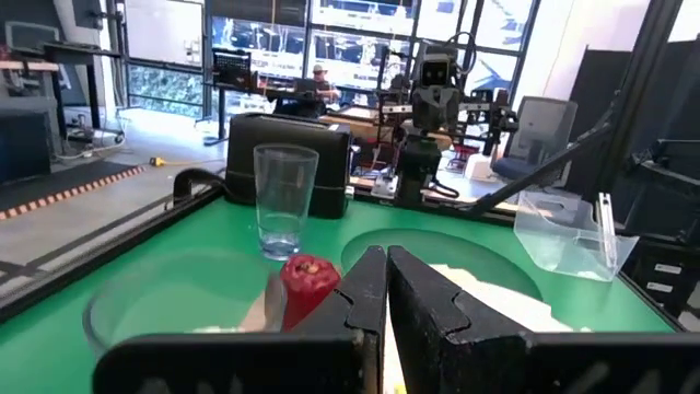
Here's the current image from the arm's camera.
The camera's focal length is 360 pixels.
Input: How far would I have to move to get from the office chair at 543,130 to the surface at 303,192 in a straight line?
A. 0.73 meters
B. 6.82 meters
C. 3.24 meters
D. 1.54 meters
Output: C
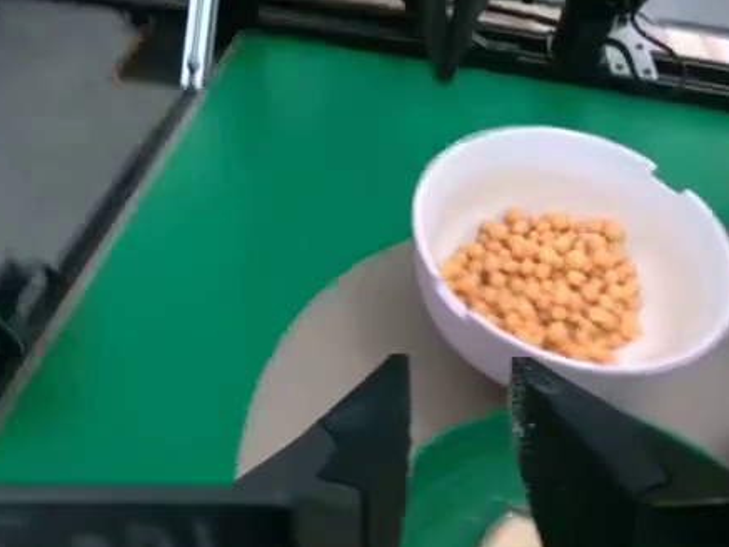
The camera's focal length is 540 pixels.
Input: How far would I have to move to get from the surface at 693,372 to the surface at 421,514 in a straight line?
A. 0.07 meters
B. 0.22 meters
C. 0.12 meters
Output: B
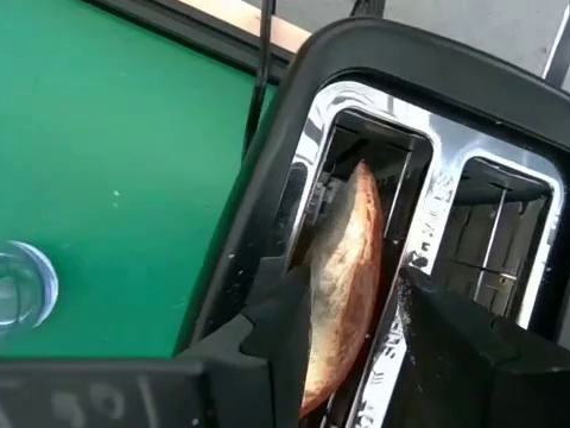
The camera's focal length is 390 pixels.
Input: How far would I have to move to get from the surface at 201,344 to the small bagel at 347,279 in a straight line?
A. 0.11 meters
B. 0.05 meters
C. 0.03 meters
Output: B
